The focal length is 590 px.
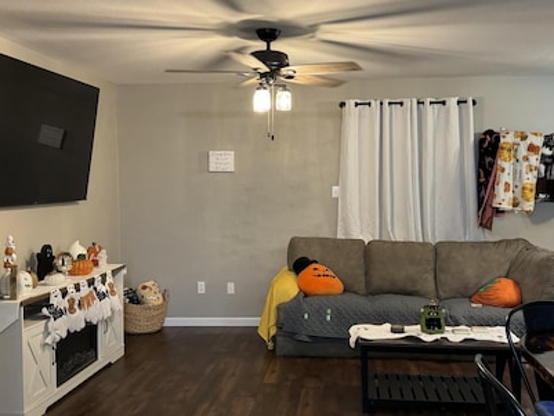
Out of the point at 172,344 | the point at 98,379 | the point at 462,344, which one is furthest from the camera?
the point at 172,344

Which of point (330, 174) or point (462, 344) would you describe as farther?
point (330, 174)

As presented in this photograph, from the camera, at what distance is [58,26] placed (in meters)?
3.62

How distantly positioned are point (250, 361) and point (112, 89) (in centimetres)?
294

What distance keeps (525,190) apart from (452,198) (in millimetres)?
632

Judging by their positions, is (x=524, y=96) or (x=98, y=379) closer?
(x=98, y=379)

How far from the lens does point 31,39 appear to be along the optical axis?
3970mm

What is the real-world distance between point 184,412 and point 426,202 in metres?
2.92

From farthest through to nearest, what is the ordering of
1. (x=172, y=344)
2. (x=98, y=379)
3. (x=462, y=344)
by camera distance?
1. (x=172, y=344)
2. (x=98, y=379)
3. (x=462, y=344)

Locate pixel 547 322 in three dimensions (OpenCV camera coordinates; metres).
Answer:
(1.15, 0.49, 2.45)

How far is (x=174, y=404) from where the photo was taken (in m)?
3.80

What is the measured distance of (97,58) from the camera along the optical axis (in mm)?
4556

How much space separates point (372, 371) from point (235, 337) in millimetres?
1494

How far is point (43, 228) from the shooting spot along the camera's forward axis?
4462mm

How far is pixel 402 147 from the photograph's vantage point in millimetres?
5407

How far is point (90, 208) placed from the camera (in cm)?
526

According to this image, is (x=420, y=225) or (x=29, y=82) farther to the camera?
(x=420, y=225)

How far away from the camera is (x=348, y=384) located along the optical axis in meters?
4.11

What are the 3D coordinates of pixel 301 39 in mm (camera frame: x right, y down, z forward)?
(168, -1127, 3904)

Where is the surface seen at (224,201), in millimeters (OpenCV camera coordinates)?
(-512, -68, 5761)

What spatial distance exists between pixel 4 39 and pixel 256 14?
180 cm

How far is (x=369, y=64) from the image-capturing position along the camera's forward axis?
4737 mm

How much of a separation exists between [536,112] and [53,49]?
4.14m
